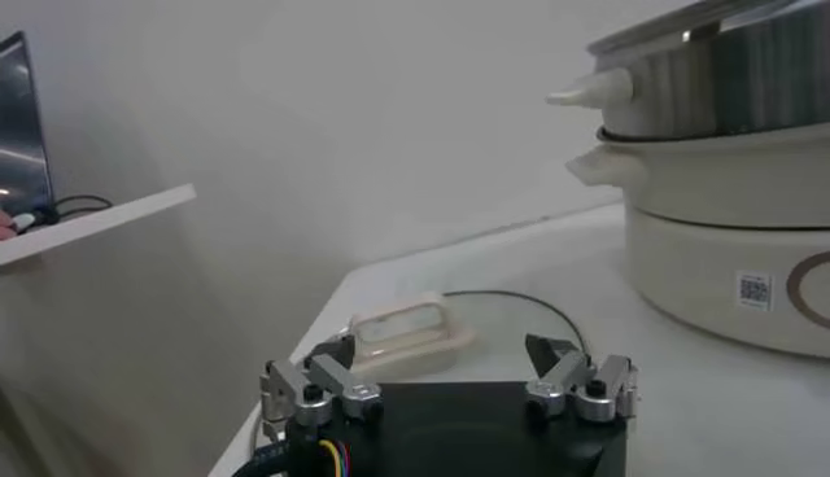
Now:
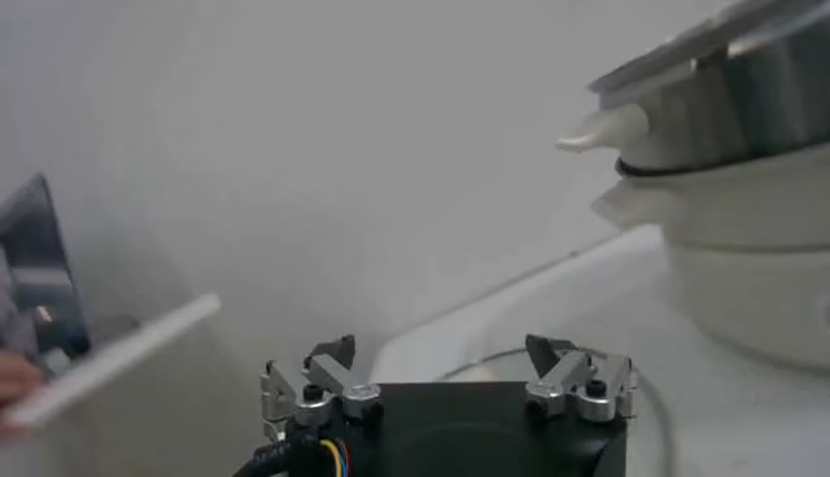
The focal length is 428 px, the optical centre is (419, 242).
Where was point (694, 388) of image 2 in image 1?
[621, 343]
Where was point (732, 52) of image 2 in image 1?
[723, 29]
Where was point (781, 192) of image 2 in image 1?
[733, 172]
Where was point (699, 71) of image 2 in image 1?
[691, 43]
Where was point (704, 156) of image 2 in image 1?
[677, 128]
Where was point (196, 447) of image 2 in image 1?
[150, 342]
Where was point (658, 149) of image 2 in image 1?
[636, 116]
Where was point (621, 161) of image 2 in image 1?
[603, 127]
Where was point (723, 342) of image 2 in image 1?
[656, 310]
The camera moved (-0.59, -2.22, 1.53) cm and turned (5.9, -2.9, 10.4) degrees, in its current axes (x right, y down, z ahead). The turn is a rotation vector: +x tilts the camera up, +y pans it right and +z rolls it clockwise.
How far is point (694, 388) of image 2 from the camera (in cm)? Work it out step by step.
Same point in image 1: (621, 343)
Lens distortion: small
With the camera's turn undone = (621, 343) rotated by (-5.9, 2.9, -10.4) degrees = (674, 351)
Shift in y = 351 - 388 = -37 px
Pixels from centre = 351 - 242 = 109 px
Depth = (focal length · move down - pixels from centre · move ahead) / shift = (428 · (-2.22) - 109 · 1.53) / (-37) = (-950.16 - 166.77) / (-37) = -1116.93 / (-37) = 30.2 cm
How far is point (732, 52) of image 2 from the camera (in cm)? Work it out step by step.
Same point in image 1: (723, 29)
Lens distortion: small
With the camera's turn undone = (723, 29) rotated by (-5.9, 2.9, -10.4) degrees = (700, 24)
Shift in x = 700 - 732 = -32 px
Pixels from centre = 700 - 419 = 281 px
Depth = (focal length · move right - pixels from centre · move ahead) / shift = (428 · (-0.59) - 281 · 1.53) / (-32) = (-252.52 - 429.93) / (-32) = -682.45 / (-32) = 21.3 cm
